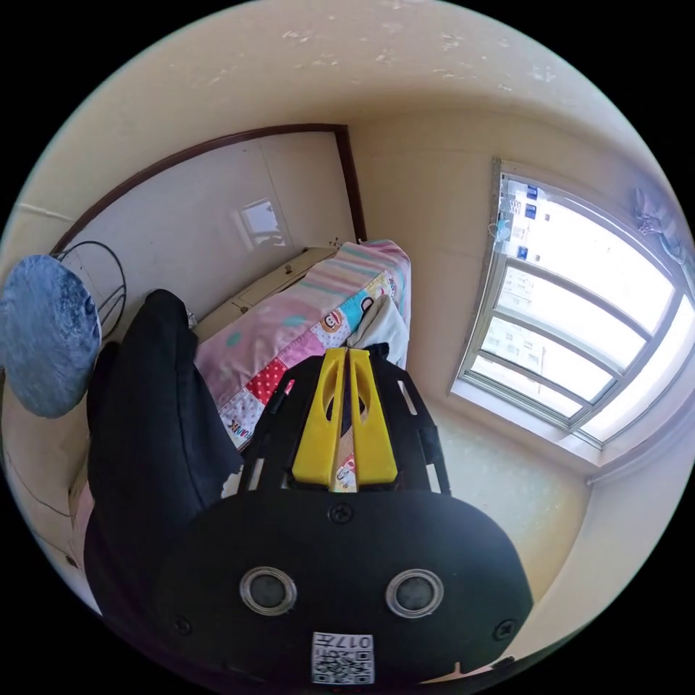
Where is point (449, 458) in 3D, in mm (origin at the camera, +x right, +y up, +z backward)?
(880, -948, -1579)

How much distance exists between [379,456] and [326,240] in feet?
4.33

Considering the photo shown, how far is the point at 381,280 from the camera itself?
2.274ft

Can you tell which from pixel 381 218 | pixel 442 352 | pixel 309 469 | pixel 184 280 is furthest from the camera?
pixel 442 352

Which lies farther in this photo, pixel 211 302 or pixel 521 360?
pixel 521 360

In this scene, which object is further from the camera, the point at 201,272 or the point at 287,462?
the point at 201,272

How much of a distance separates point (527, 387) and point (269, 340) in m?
2.10

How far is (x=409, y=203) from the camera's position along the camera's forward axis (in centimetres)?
88.9

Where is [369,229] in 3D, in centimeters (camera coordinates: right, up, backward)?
(11.2, 79.6, -117.5)

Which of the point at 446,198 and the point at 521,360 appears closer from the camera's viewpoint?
the point at 446,198

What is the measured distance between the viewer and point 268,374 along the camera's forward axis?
0.49 metres

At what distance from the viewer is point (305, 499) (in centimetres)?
4.9

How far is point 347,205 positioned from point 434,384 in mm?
1651

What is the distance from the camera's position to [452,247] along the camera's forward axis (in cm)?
92.3

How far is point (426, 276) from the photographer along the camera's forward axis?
1151 millimetres

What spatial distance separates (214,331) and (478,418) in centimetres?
220.2

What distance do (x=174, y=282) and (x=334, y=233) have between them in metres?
0.95

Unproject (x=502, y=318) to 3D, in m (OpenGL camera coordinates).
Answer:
(0.997, 0.232, -1.135)

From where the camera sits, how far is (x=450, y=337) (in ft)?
4.39

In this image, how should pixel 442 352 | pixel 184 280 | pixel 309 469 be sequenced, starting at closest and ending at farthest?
pixel 309 469 → pixel 184 280 → pixel 442 352

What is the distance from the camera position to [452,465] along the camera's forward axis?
152.8 centimetres

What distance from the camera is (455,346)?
1.36m

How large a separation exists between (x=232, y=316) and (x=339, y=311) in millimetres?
433
